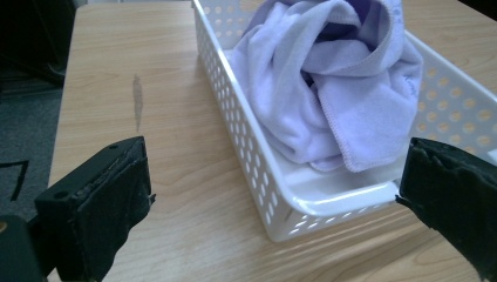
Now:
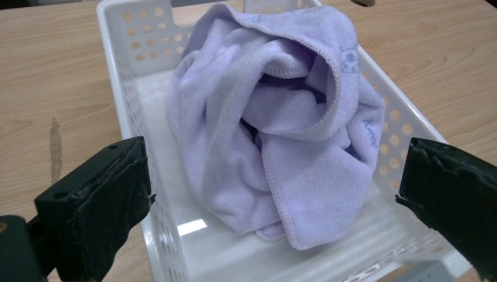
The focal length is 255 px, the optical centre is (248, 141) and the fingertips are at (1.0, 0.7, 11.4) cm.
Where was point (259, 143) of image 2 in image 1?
[315, 89]
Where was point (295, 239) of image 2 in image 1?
[350, 158]
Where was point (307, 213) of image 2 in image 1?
[360, 139]
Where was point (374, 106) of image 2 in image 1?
[413, 62]
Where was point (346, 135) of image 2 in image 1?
[390, 83]
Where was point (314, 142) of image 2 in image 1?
[366, 80]
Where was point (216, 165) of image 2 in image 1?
[284, 93]
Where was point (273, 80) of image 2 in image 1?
[330, 35]
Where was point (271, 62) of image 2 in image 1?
[335, 9]
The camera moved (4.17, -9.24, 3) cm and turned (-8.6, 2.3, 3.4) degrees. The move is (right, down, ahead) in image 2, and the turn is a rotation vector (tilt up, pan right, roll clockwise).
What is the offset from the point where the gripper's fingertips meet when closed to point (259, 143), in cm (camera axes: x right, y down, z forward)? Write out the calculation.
In image 1: (315, 89)
Lens distortion: small
Without the rotation = (315, 89) rotated by (8.6, -2.3, -3.4) degrees = (302, 44)
Disparity in y = 44 - 143 = -99 px
Pixels from centre = 44 - 141 = -97 px
Depth = (focal length * move down - pixels from centre * move ahead) / disparity = (255 * (-9.24) - (-97) * 3) / (-99) = (-2356.2 - (-291)) / (-99) = -2065.2 / (-99) = 20.9 cm
Right of the camera = (x - centre x) * depth / focal length = (259 - 248) * 20.9 / 255 = 0.9 cm
Down from the camera = (y - centre y) * depth / focal length = (143 - 141) * 20.9 / 255 = 0.2 cm
From the fingertips = (right, down, depth) - fingertips = (0.9, 0.2, 20.9) - (1.0, 0.7, 11.4) = (-0.1, -0.5, 9.5) cm
Between the fingers? no
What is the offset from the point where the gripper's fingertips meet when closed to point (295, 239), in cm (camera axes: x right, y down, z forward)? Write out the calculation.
In image 1: (350, 158)
Lens distortion: small
Without the rotation = (350, 158) rotated by (8.6, -2.3, -3.4) degrees = (338, 114)
Disparity in y = 114 - 239 = -125 px
Pixels from centre = 114 - 141 = -27 px
Depth = (focal length * move down - pixels from centre * move ahead) / disparity = (255 * (-9.24) - (-27) * 3) / (-125) = (-2356.2 - (-81)) / (-125) = -2275.2 / (-125) = 18.2 cm
Right of the camera = (x - centre x) * depth / focal length = (295 - 248) * 18.2 / 255 = 3.4 cm
Down from the camera = (y - centre y) * depth / focal length = (239 - 141) * 18.2 / 255 = 7.0 cm
From the fingertips = (right, down, depth) - fingertips = (3.4, 7.0, 18.2) - (1.0, 0.7, 11.4) = (2.4, 6.3, 6.8) cm
Between the fingers? no
